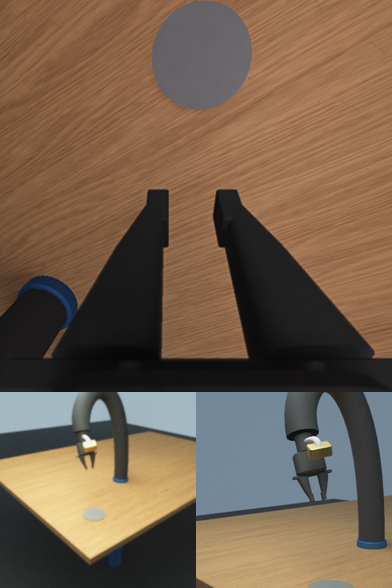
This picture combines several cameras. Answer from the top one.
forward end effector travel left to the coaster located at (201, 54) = 19.2 centimeters
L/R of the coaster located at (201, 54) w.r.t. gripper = right
